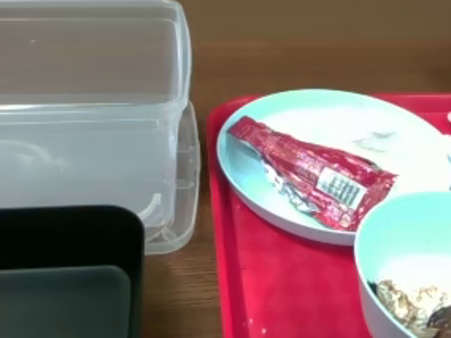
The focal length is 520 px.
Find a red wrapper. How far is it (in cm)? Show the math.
Location: (339, 184)
Edge pixels: (290, 199), (317, 145)
Apparent size = sqrt((317 - 290)^2 + (199 - 145)^2) = 60 px
Real size ≈ 4.3 cm
Depth = focal length * real size / apparent size = 520 * 4.3 / 60 = 37.3 cm
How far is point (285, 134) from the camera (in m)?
0.442
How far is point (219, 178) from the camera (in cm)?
38.2
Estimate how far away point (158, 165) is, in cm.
29.9
